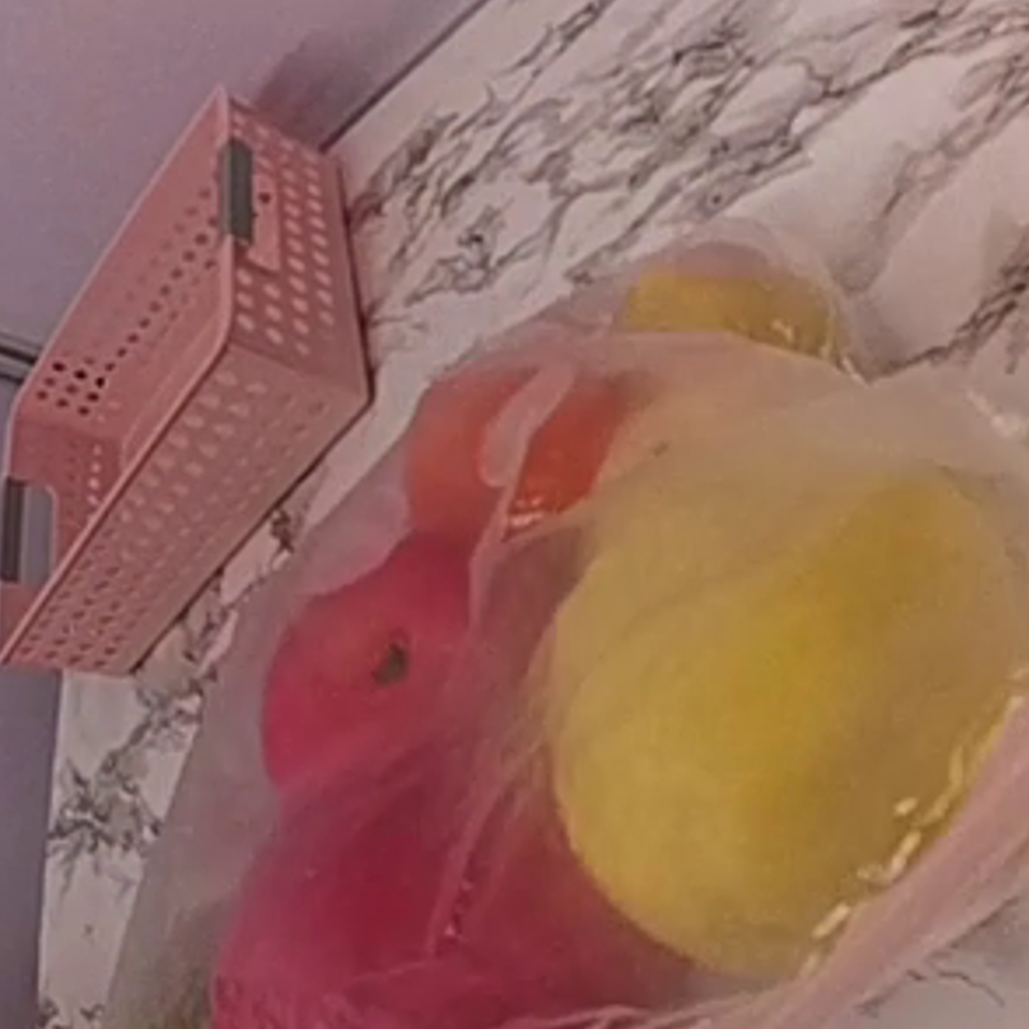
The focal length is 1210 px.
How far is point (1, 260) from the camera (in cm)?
81.9
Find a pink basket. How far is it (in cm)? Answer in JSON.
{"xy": [201, 376], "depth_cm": 49.6}
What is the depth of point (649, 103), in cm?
43.5
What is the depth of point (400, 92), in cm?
60.7
